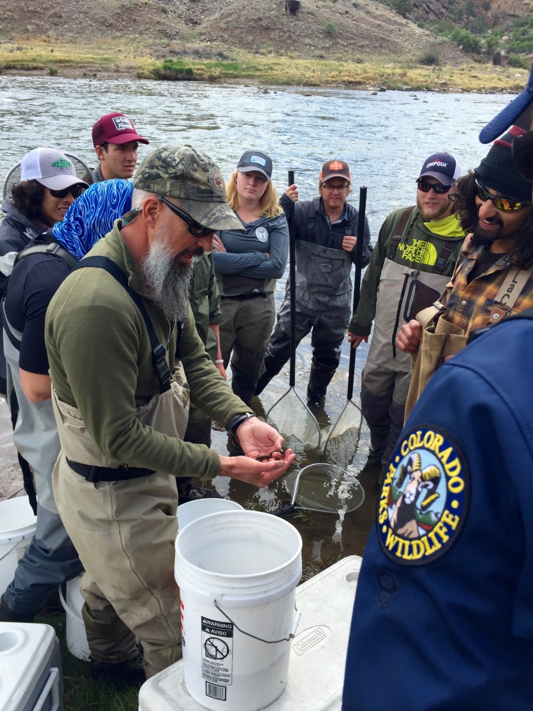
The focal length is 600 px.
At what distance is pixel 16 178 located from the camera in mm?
3475

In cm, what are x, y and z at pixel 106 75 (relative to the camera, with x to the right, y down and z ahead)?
(-906, -1589, 3406)

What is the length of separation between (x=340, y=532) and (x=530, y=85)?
3536 millimetres

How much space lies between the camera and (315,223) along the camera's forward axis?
5.09 metres

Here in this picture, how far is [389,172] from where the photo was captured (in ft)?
50.9

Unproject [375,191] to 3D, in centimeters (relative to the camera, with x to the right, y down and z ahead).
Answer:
(246, -370, 1355)

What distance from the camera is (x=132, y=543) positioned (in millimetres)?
2109

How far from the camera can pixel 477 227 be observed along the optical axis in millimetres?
2957

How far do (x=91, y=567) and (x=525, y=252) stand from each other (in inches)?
85.3

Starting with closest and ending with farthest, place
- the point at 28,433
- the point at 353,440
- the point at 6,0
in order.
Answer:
the point at 28,433, the point at 353,440, the point at 6,0

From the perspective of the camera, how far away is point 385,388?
4434 millimetres

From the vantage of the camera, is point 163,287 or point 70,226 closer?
point 163,287

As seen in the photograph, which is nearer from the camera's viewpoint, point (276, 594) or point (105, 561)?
point (276, 594)

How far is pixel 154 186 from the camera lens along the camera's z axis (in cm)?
204

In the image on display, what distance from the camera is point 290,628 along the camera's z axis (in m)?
1.90

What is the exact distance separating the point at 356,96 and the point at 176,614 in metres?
36.9

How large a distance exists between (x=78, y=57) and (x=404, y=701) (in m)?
44.0

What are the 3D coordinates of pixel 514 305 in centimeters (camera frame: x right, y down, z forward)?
(109, -22, 263)

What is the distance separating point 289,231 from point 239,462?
10.1 feet

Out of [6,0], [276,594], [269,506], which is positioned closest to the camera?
[276,594]

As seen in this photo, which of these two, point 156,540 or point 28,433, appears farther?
point 28,433

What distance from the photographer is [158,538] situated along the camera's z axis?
2180mm

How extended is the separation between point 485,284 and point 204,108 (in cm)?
2418
